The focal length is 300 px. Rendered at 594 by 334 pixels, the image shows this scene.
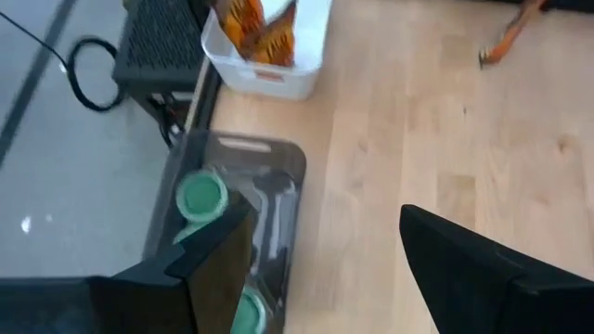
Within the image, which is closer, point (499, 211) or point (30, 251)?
point (499, 211)

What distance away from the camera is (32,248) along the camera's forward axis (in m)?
1.15

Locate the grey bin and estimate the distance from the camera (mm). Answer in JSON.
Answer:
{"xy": [277, 159], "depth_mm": 341}

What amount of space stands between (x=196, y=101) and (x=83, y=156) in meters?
1.16

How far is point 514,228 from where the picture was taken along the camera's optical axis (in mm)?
362

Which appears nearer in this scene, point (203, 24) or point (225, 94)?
point (225, 94)

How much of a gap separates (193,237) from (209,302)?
0.67 inches

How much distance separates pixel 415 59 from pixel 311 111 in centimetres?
17.0

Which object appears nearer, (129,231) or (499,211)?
(499,211)

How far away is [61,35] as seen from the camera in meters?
1.40

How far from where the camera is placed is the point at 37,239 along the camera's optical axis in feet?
3.79

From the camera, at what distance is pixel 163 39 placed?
751mm

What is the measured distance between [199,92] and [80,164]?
1.16 meters

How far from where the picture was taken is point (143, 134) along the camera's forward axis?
49.83 inches

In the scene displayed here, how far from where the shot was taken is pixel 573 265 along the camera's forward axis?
35.0 centimetres

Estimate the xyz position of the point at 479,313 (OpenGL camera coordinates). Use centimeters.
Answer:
(4.0, -3.2, -6.6)

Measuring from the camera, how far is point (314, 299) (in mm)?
337

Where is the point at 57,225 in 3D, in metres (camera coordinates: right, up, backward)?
(-0.953, -0.219, -1.168)
